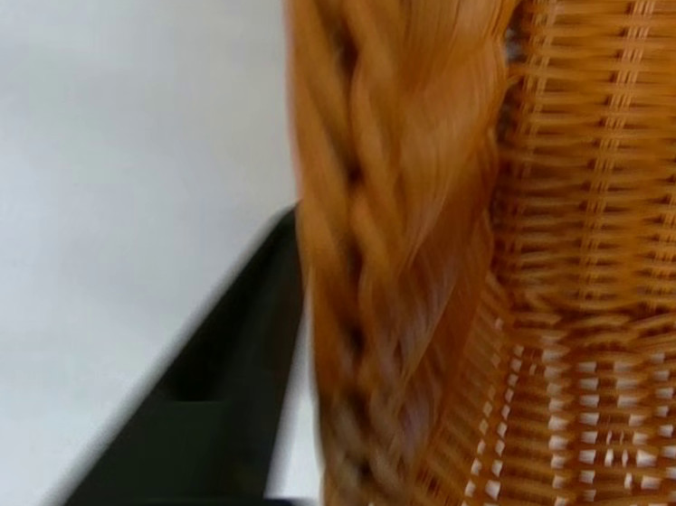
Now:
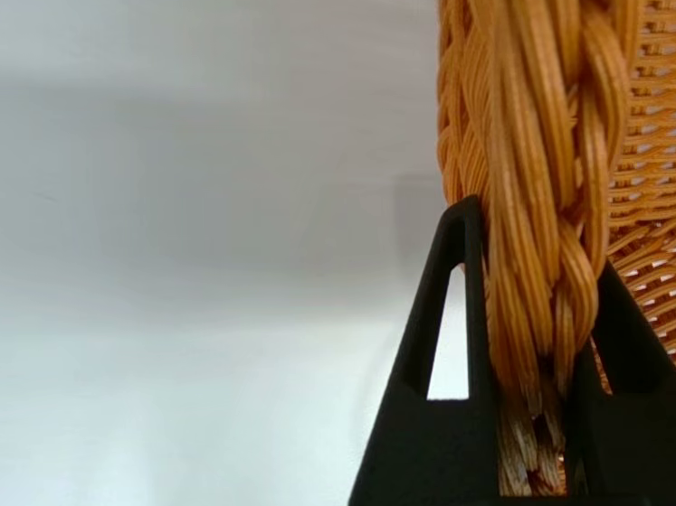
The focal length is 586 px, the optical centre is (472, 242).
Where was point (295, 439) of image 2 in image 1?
out of view
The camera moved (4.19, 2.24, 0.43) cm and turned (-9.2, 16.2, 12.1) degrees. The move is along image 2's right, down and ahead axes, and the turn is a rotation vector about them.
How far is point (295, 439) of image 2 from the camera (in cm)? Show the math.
In image 1: out of view, so can't triangulate
Estimated depth ≈ 26.9 cm
